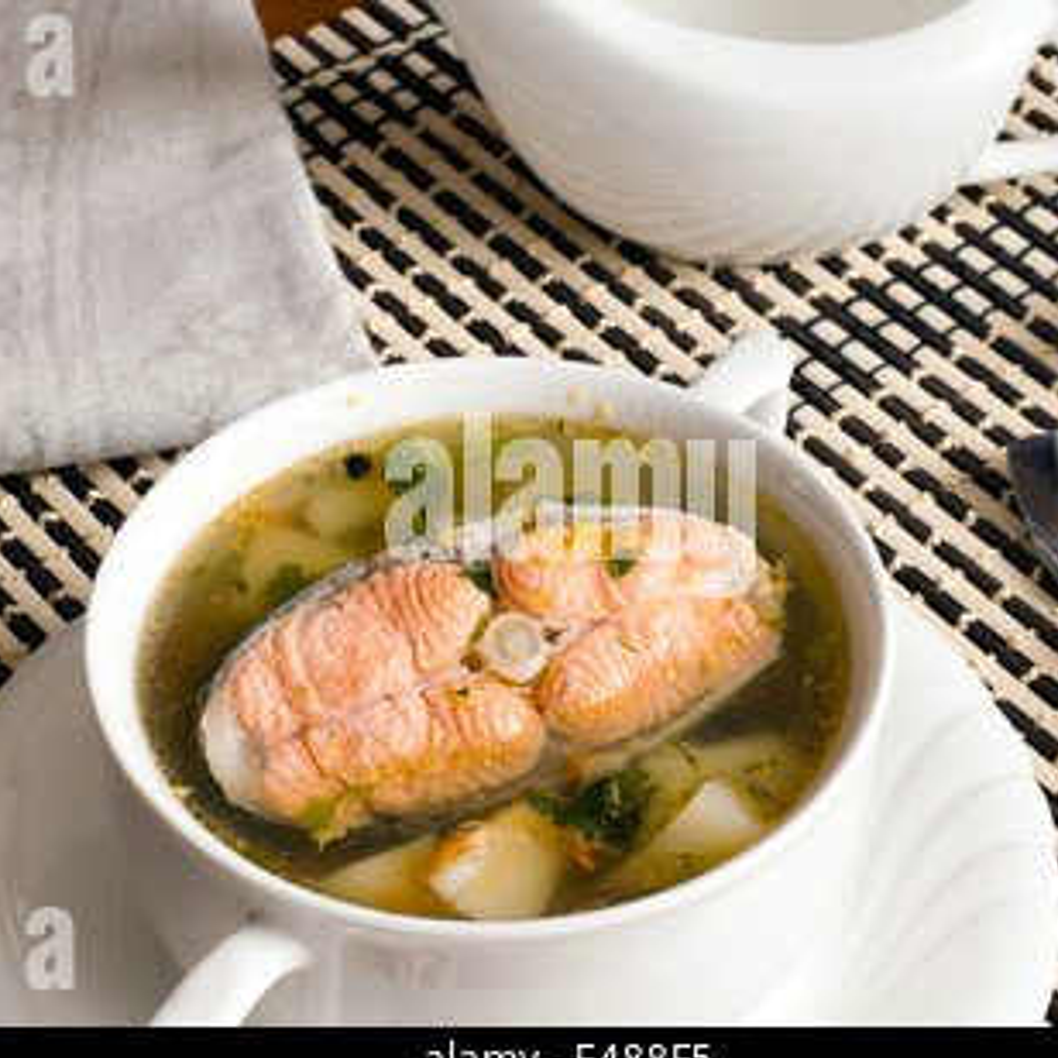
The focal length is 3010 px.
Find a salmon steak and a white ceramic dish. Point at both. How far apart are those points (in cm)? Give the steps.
Salmon steak: at (482, 664), depth ≈ 44.4 cm
White ceramic dish: at (887, 970), depth ≈ 44.3 cm
Offset in the image plane ≈ 7.5 cm
Depth offset = 44.4 - 44.3 = 0.1 cm
Total distance = √(offset in the image plane² + depth offset²) = √(7.5² + 0.1²) = 7.5 cm
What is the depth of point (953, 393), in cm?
57.9
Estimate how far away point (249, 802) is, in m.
0.433
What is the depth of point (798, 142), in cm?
55.3
